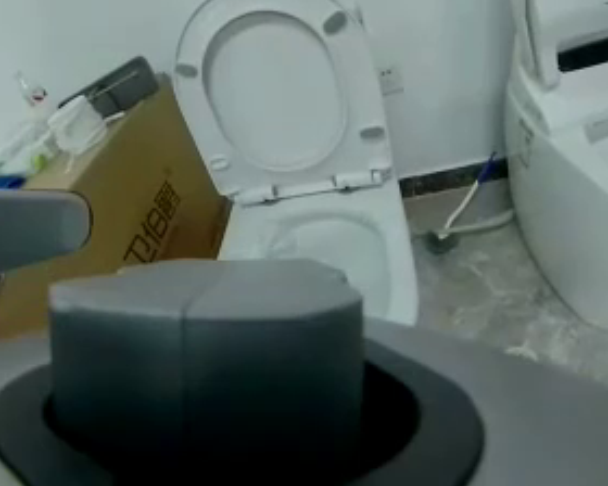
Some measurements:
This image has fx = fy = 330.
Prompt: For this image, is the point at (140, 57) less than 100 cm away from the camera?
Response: Yes

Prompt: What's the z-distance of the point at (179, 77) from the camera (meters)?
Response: 0.493 m

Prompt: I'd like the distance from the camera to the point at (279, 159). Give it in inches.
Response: 24.3 in

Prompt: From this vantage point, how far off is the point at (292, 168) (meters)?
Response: 0.618 m

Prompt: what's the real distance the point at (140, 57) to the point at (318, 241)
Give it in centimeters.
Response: 60.7 cm

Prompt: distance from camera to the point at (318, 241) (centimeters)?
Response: 72.1 cm

